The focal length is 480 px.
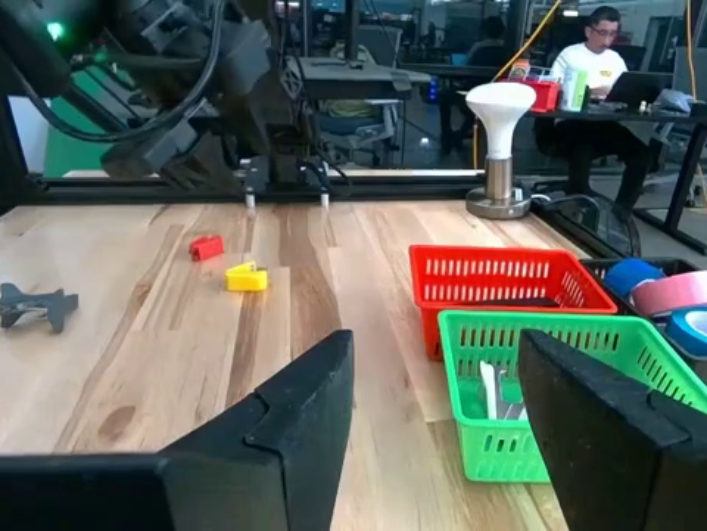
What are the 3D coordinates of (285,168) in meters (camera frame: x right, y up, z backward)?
(-0.101, 0.145, -0.732)

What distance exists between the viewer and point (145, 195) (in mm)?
725

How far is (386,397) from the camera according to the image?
1.127 ft

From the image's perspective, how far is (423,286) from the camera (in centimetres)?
45.5

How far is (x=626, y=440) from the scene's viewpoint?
63 mm

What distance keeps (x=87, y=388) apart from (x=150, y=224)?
33.1cm

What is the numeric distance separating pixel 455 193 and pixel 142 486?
0.770 metres

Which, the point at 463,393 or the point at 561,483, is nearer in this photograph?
the point at 561,483

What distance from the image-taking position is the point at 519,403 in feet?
1.024

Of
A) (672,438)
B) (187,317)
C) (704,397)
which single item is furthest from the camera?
(187,317)

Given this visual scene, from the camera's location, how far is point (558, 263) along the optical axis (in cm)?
43.3

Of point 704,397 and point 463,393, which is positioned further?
point 463,393

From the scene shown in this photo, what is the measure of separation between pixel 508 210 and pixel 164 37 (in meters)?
0.495

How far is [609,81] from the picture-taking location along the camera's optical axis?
215.8 centimetres

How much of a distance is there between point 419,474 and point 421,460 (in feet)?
0.034

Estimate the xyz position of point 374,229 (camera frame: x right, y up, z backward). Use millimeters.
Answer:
(30, 48, -643)

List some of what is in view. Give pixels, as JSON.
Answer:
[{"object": "table", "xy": [286, 354]}]

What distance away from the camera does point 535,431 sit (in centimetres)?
9.3
